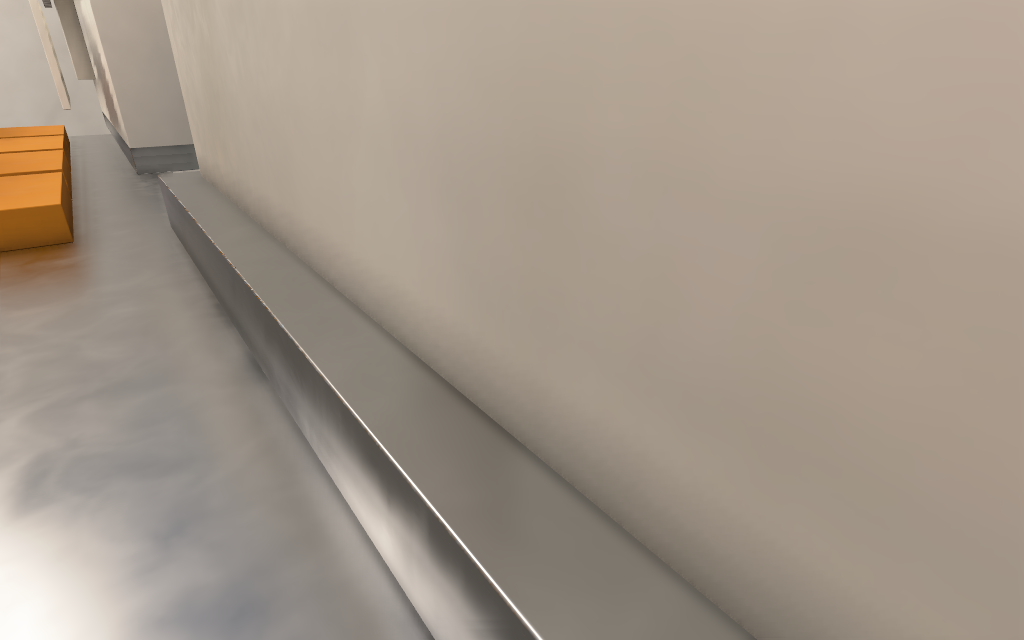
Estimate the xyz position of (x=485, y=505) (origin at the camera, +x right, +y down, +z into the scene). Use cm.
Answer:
(-1.0, 6.8, 20.2)

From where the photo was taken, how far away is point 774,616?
0.486 feet

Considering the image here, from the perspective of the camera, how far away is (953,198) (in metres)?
0.095

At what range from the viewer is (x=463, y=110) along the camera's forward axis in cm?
20.9

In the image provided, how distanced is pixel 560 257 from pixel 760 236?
0.072m

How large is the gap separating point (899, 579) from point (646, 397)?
0.072 metres

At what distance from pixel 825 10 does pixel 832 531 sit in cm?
11.1

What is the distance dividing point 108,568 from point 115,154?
1648mm

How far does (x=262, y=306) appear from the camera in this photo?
1.233 ft

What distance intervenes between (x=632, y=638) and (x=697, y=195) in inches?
4.83

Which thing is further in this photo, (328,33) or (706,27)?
(328,33)

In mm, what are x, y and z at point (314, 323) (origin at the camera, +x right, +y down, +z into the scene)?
(-123, 2, 344)

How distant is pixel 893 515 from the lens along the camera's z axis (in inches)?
4.57

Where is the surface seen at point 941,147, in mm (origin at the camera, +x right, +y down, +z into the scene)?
(73, -30, 94)

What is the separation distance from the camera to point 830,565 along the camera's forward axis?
13.1cm

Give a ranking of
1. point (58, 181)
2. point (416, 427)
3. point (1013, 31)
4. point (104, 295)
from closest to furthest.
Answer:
point (1013, 31) → point (416, 427) → point (104, 295) → point (58, 181)

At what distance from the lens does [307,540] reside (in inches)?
11.38

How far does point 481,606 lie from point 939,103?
0.180 meters

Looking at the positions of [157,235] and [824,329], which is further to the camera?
[157,235]

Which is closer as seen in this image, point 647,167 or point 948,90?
point 948,90

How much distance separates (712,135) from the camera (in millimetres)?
128

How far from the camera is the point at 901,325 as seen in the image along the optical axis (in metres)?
0.106

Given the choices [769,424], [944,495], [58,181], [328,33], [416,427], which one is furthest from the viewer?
[58,181]
